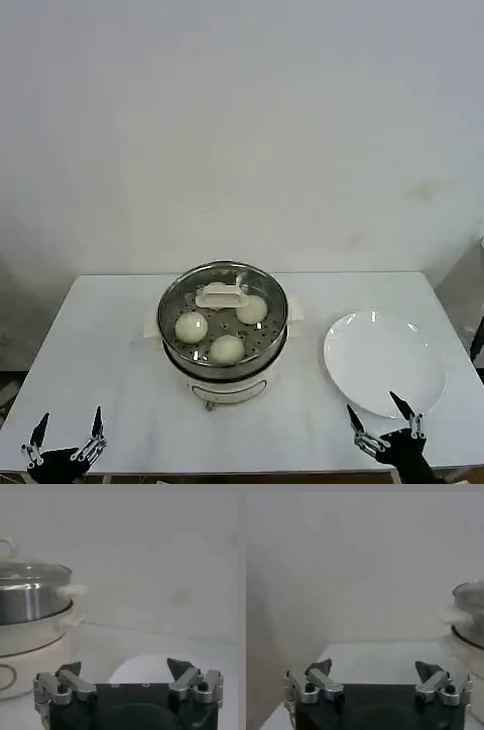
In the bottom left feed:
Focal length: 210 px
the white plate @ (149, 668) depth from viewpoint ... 49 centimeters.
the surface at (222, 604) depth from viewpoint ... 66 centimeters.
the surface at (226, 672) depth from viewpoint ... 50 centimeters.
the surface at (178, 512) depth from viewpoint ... 62 centimeters.
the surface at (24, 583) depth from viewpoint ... 33 centimeters.
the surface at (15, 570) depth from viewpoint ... 36 centimeters.
